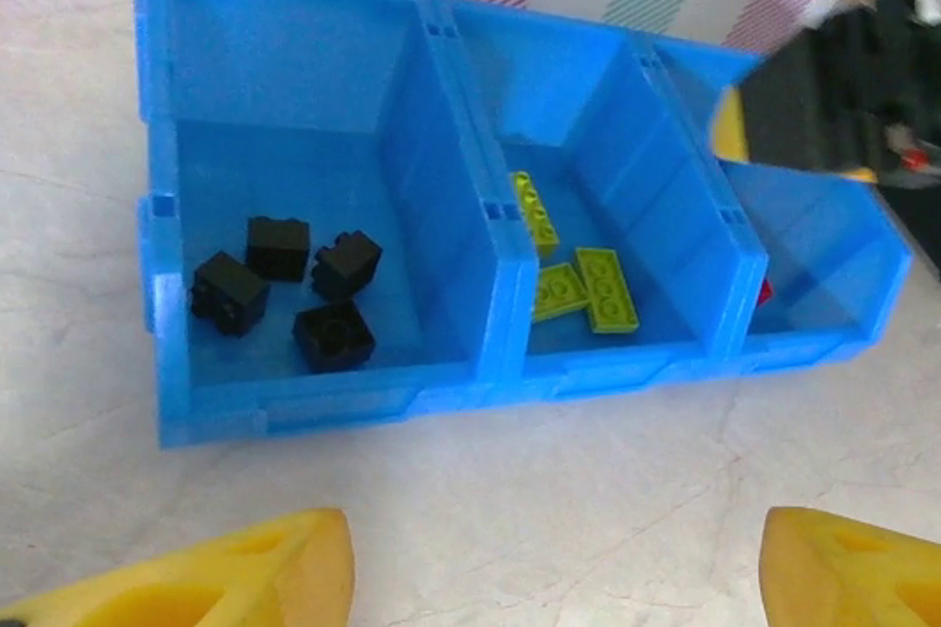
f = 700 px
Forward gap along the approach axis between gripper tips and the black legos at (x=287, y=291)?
It's 282mm.
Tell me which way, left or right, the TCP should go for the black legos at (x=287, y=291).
I'm going with left.
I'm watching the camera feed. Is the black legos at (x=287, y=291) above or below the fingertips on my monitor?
In the picture, the black legos at (x=287, y=291) is above the fingertips.
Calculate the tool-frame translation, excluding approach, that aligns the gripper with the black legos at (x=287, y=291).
It's 148mm to the left and 103mm down.
